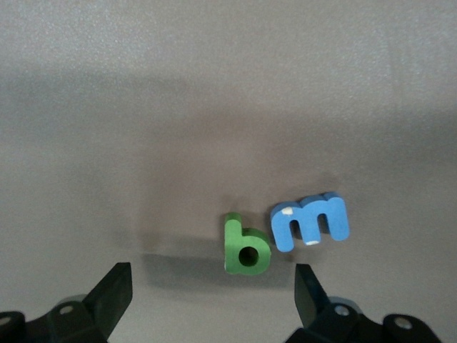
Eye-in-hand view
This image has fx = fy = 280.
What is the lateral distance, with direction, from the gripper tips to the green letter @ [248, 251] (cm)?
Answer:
2.0cm right, more or less.
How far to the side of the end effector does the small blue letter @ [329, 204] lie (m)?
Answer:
Maybe 0.057m right.
